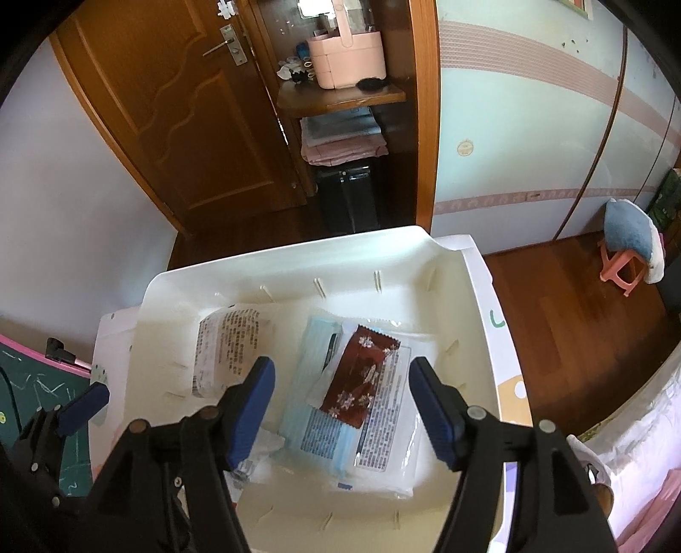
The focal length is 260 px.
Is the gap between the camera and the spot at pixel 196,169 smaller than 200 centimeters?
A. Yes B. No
A

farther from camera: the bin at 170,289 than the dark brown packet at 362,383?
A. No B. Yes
B

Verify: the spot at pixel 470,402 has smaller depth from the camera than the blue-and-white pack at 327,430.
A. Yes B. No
A

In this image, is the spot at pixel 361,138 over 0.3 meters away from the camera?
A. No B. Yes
B

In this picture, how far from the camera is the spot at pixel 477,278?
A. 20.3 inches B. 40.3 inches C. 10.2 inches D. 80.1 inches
C

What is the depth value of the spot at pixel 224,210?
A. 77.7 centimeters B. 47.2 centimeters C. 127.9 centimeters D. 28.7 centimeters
C

